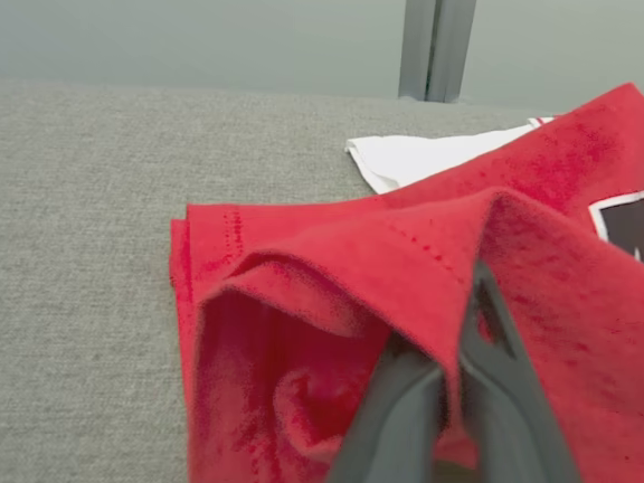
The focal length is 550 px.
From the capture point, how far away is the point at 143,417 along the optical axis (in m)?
0.17

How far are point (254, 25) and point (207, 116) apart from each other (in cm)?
31.5

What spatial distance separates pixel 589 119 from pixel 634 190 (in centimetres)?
2.8

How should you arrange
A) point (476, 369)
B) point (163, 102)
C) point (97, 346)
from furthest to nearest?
1. point (163, 102)
2. point (97, 346)
3. point (476, 369)

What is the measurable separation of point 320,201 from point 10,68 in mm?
516

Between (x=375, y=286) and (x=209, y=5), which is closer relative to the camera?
(x=375, y=286)

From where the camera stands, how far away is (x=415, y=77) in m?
0.62

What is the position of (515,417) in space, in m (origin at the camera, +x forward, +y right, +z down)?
(0.066, 0.025, 0.023)

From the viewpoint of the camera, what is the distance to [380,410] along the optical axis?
0.07 meters

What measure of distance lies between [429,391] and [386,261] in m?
0.02

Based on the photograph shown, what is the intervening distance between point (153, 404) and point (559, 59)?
1.978ft

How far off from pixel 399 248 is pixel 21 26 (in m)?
0.63

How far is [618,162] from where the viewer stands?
16.5 centimetres

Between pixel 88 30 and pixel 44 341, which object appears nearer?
pixel 44 341

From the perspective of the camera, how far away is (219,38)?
0.60 m

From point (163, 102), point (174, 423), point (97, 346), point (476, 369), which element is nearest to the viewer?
point (476, 369)

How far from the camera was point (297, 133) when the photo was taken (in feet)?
0.99

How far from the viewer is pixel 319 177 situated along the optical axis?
0.26 meters

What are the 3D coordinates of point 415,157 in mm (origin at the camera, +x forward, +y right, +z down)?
(270, 47, -43)

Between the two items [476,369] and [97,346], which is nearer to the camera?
[476,369]

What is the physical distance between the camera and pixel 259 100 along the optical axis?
34.3 cm

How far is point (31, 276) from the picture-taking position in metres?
0.21

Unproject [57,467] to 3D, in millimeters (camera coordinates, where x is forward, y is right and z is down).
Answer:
(158, -69, 60)
